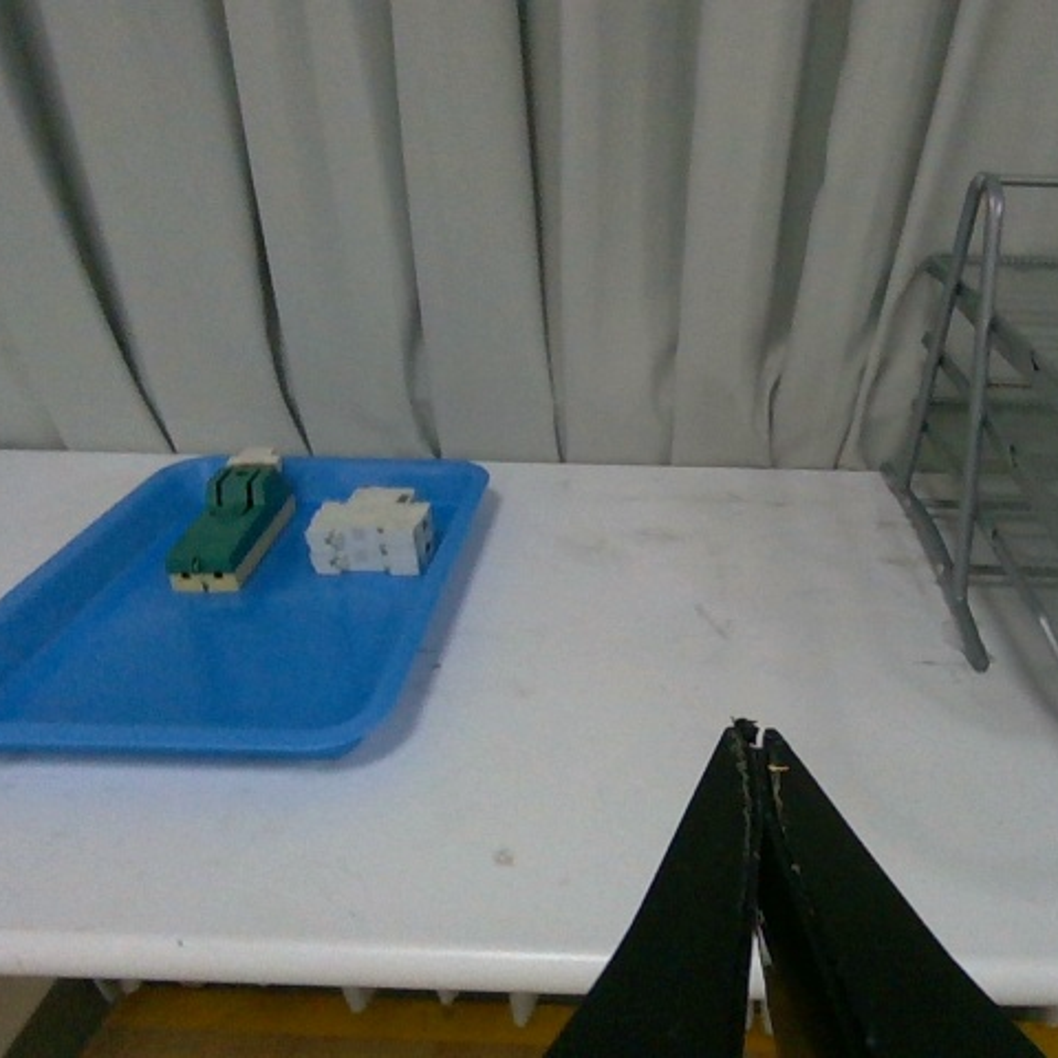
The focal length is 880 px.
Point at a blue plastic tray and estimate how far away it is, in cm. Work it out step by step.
Pixel: (93, 660)
Opposite edges: (1, 601), (433, 610)
Size in pixels = √((433 − 1)² + (610 − 601)²) = 432 px
Actual size ≈ 25.8 cm
Distance from the camera = focal length × actual size ÷ size in pixels = 880 × 25.8 ÷ 432 = 52.6 cm
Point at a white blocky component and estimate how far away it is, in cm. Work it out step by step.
Pixel: (378, 530)
Opposite edges: (307, 531), (430, 531)
Size in pixels = 430 − 307 = 123 px
Actual size ≈ 8.2 cm
Distance from the camera = focal length × actual size ÷ size in pixels = 880 × 8.2 ÷ 123 = 58.7 cm
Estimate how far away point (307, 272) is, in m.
0.657
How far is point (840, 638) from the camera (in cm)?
55.5
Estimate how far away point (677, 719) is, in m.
0.489
